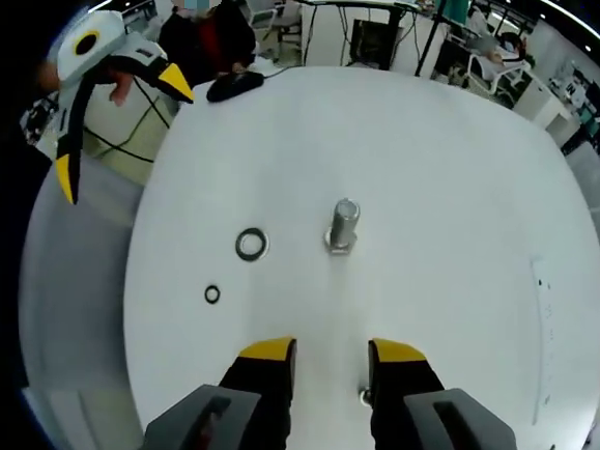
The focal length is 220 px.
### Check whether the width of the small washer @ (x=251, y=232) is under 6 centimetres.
yep

